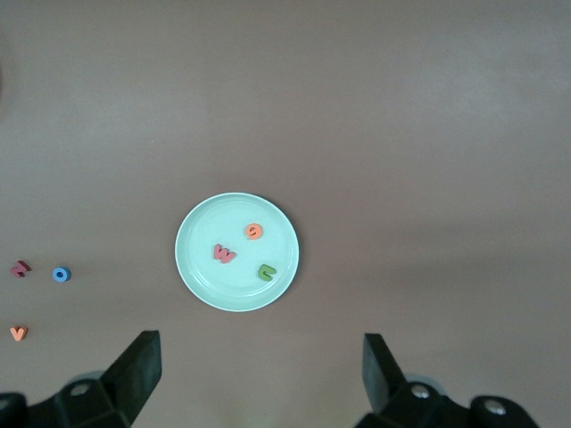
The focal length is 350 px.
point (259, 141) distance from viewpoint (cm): 54.8
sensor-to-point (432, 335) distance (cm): 60.1
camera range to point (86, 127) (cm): 54.7
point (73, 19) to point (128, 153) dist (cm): 21.3
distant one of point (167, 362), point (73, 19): point (167, 362)
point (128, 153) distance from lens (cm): 55.4
